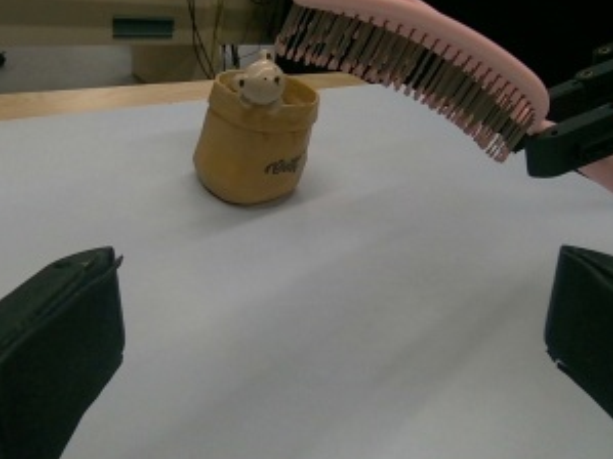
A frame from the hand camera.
- the point at [39, 359] depth value (m): 0.062
- depth diff the point at [206, 289] - the bristles at [427, 78] (m): 0.076
- viewer distance to the point at [611, 361] (m): 0.076
- viewer distance to the point at [281, 404] (m): 0.202
- lens-to-point at [472, 298] distance (m): 0.305
- range to the point at [503, 224] (m): 0.403
- the point at [384, 396] camera distance (m): 0.220
